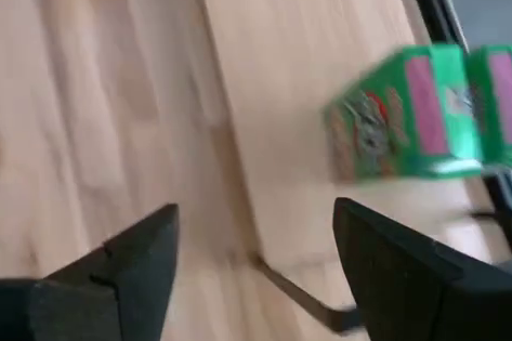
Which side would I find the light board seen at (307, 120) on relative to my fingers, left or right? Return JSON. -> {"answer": "right"}
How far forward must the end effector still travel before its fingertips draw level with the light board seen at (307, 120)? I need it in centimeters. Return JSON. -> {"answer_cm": 21.1}
